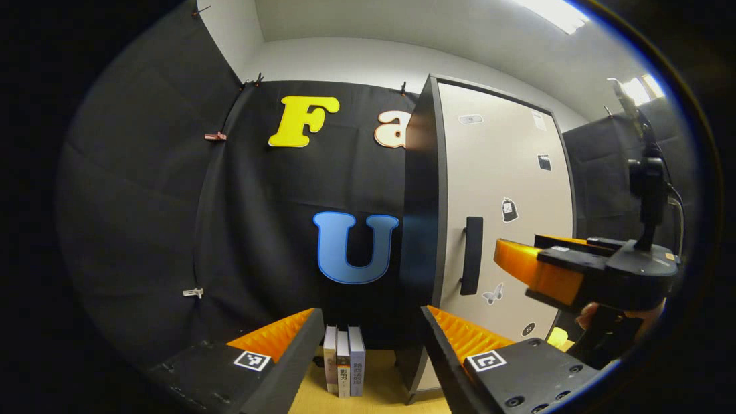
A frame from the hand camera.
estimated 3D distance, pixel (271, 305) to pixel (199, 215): 0.490 m
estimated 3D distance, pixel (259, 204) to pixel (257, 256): 0.223 m
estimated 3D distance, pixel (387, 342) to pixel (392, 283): 0.303 m
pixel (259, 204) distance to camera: 0.737 m
